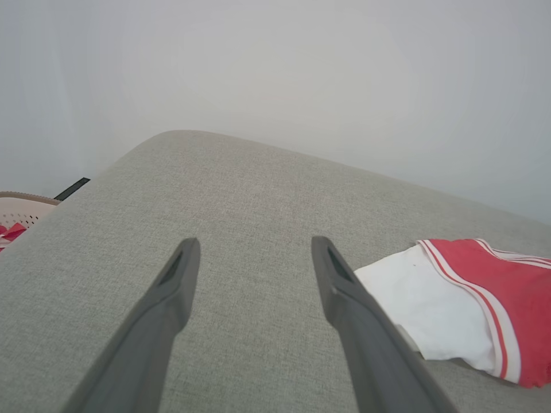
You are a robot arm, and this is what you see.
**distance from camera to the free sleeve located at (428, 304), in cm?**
26.0

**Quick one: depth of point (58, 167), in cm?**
73.0

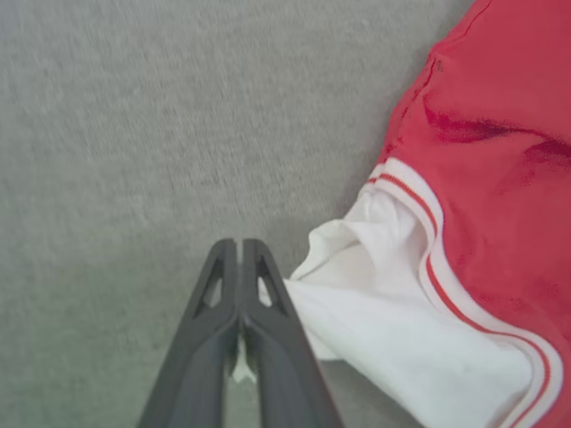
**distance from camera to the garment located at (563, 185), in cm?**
22.2

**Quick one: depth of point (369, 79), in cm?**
21.1

